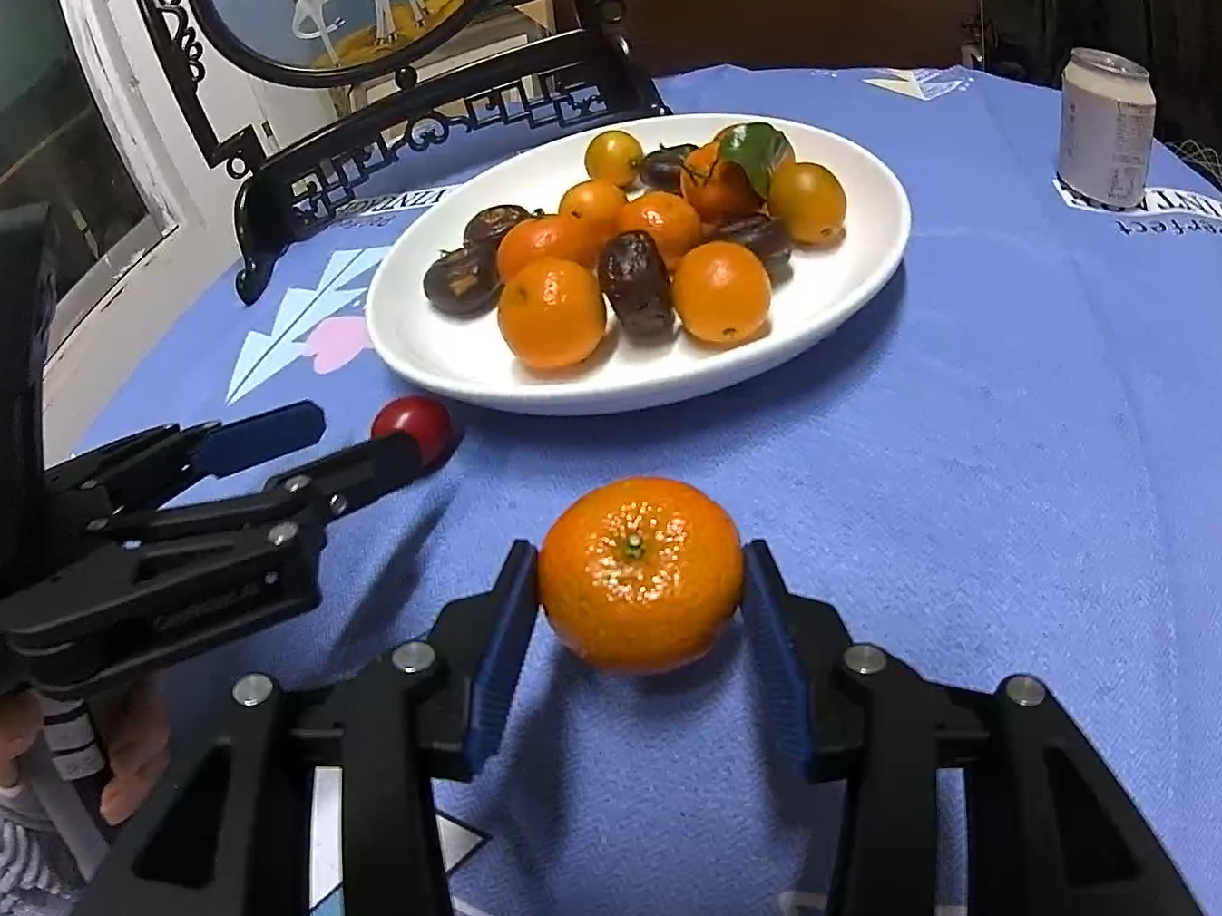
Q: Ignore everything else; how wide is the mandarin at column 640, row 574 (mm)?
A: 41 millimeters
Q: How far back from the lens is the mandarin at column 640, row 574 (mm)?
A: 103 millimeters
